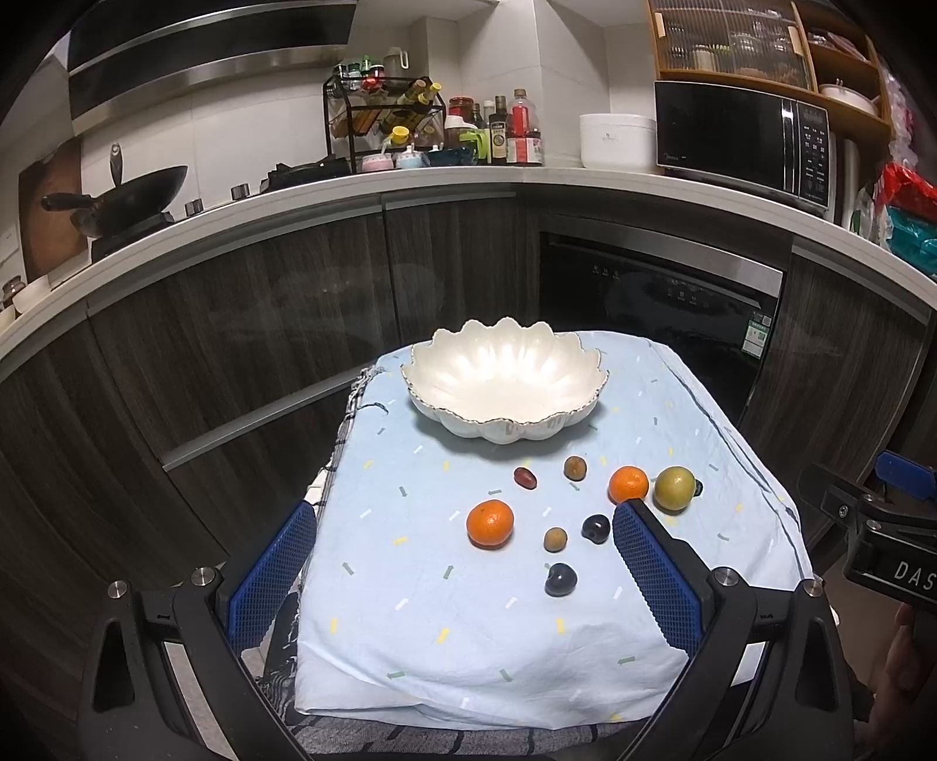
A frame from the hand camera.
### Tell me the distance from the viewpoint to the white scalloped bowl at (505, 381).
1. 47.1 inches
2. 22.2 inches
2

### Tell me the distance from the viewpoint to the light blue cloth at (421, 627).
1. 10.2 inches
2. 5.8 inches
1

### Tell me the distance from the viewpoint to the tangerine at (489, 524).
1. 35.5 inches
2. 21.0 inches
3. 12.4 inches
3

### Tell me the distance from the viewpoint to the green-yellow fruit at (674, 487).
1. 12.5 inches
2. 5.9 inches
1

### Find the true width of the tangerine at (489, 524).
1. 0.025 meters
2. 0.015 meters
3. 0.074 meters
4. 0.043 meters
4

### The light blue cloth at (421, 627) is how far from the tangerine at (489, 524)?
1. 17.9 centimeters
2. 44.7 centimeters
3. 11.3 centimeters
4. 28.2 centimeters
3

